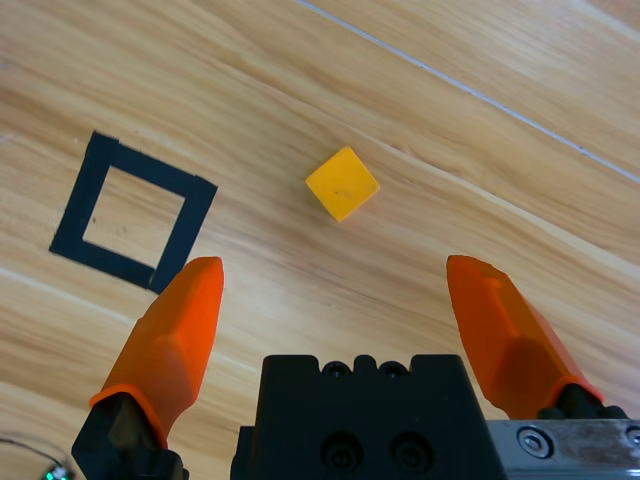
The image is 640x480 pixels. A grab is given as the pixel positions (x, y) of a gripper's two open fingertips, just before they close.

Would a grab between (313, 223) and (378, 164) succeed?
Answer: Yes

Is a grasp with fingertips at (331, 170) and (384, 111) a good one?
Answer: No

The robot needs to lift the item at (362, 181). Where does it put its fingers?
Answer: [[307, 210], [368, 159]]

